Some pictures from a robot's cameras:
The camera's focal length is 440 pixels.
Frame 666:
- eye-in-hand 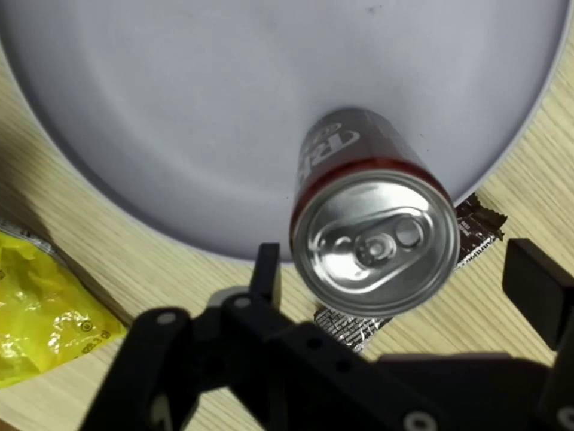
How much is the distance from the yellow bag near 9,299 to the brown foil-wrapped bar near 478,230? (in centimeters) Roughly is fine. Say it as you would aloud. twenty-six centimetres
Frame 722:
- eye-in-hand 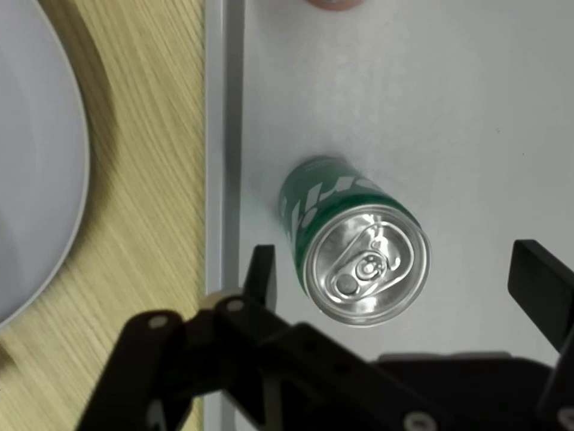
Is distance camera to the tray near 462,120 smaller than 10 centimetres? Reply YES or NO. NO
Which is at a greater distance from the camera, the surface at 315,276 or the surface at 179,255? the surface at 179,255
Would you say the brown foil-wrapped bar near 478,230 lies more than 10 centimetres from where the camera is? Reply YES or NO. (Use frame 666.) YES
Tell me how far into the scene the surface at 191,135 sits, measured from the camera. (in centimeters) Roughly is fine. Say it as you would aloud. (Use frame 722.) twenty-six centimetres
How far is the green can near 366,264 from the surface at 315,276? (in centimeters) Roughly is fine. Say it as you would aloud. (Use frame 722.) two centimetres
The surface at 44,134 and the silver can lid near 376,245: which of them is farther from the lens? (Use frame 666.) the surface at 44,134
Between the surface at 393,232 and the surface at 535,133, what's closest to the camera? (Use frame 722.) the surface at 393,232
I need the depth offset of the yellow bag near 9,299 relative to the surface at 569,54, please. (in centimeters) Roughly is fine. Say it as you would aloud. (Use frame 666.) four centimetres
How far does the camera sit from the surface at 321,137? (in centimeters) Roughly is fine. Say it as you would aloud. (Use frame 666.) nineteen centimetres
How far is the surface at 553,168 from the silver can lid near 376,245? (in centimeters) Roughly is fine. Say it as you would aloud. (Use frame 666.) fifteen centimetres
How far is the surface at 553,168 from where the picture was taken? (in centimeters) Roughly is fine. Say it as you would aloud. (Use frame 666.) twenty-three centimetres
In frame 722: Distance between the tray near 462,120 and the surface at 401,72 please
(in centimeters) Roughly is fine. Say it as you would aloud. five centimetres
